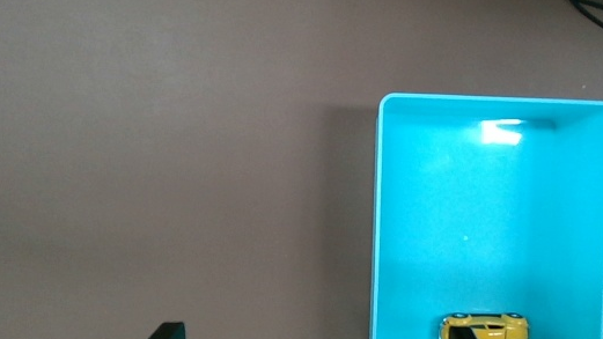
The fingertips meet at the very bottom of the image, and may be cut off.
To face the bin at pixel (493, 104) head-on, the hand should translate 6.3 inches right and 3.7 inches up.
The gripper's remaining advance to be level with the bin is 11.9 inches.
